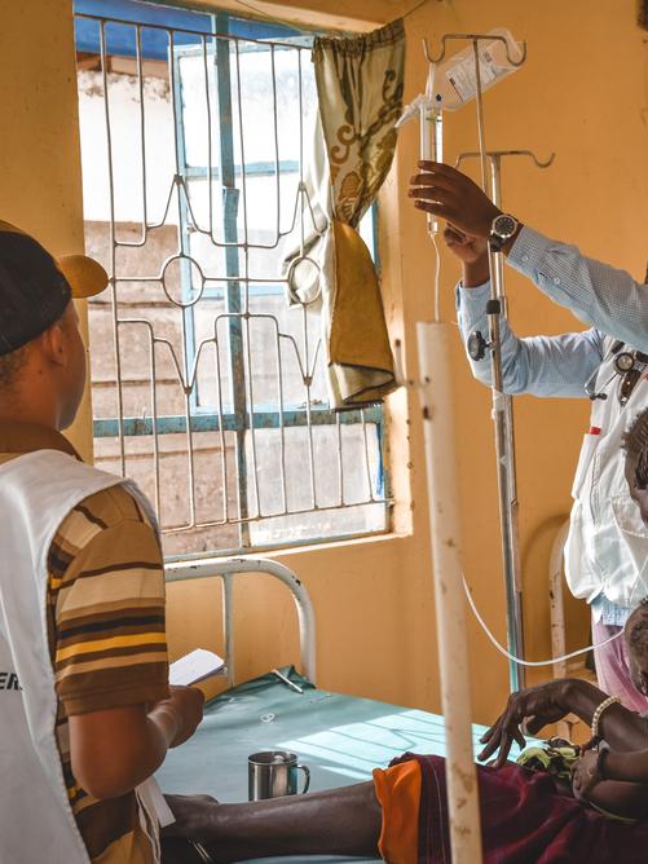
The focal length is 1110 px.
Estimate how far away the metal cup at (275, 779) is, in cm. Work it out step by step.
Endpoints: (247, 775), (310, 775)
Actual span ≈ 11.9 cm
Span in the image = 310 - 247 = 63 px
Distance = focal length × actual span / span in the image = 1110 × 11.9 / 63 = 209.7 cm
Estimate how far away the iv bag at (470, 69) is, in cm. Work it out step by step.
Endpoints: (430, 100), (519, 41)
Actual span ≈ 25.4 cm
Span in the image = √((519 - 430)² + (100 - 41)²) = 107 px
Distance = focal length × actual span / span in the image = 1110 × 25.4 / 107 = 263.5 cm
